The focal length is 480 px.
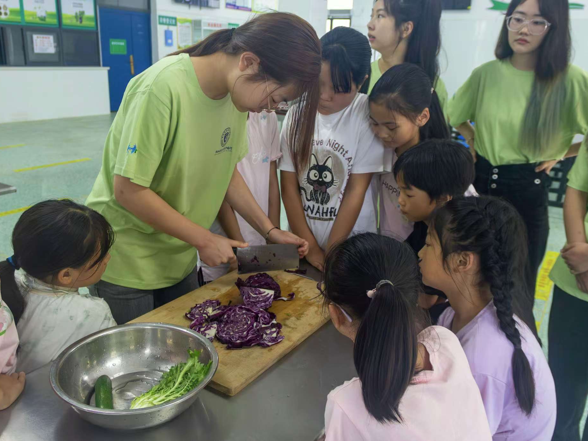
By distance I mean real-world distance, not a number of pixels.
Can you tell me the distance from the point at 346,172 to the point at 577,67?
1.14 meters

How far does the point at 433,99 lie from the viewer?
190 cm

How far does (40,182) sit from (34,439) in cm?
460

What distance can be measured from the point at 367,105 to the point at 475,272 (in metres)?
0.87

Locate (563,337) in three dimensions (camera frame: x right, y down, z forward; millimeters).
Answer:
(939, 407, 1690)

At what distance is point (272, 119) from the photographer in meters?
1.92

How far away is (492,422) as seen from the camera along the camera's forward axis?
108 cm

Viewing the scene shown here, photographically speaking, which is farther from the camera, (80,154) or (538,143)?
(80,154)

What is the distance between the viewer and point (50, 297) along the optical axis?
4.11 ft

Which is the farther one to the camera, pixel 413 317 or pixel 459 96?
pixel 459 96

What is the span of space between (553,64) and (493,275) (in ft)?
4.22

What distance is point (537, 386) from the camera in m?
1.11

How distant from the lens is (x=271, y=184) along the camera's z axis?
202cm

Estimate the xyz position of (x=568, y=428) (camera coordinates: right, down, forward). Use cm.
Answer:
(99, 75, 174)

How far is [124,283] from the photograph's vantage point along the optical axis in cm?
147

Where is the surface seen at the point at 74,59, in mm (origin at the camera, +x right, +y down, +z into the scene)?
(-3907, -2864, 8615)

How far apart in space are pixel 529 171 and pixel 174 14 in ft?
30.3

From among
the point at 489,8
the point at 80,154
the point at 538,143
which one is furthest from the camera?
the point at 80,154

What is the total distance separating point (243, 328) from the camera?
124 cm

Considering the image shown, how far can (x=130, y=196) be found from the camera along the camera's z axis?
4.17 feet

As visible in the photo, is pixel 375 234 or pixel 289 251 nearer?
pixel 375 234

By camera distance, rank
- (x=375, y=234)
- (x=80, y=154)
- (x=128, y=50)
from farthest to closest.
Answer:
1. (x=128, y=50)
2. (x=80, y=154)
3. (x=375, y=234)

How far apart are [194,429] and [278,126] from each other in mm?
1295
